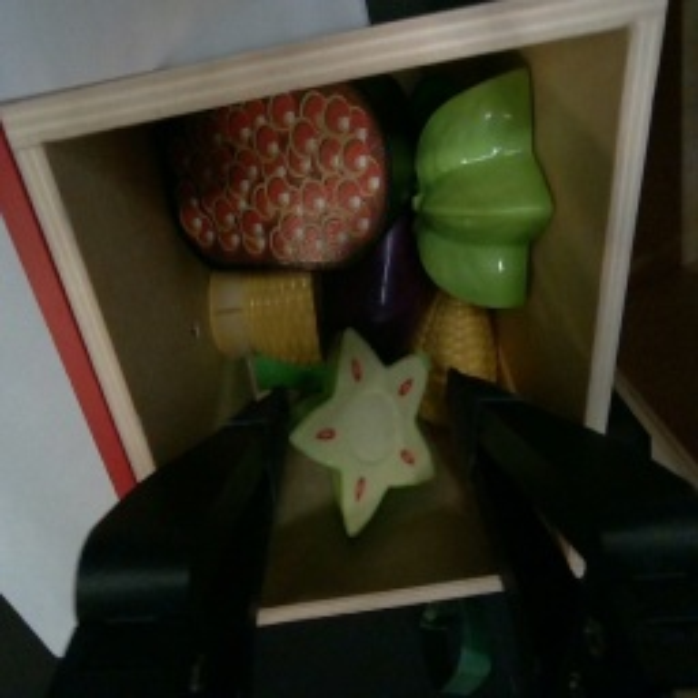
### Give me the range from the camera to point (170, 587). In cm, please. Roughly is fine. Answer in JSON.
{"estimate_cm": 7}

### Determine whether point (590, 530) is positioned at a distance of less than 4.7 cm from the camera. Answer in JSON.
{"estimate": false}

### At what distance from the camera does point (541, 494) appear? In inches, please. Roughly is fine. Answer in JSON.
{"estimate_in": 4}

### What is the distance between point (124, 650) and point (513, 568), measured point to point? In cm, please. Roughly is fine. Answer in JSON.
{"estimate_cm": 9}

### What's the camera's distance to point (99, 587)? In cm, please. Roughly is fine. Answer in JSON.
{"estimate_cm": 7}

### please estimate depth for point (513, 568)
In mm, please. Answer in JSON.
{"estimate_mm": 106}

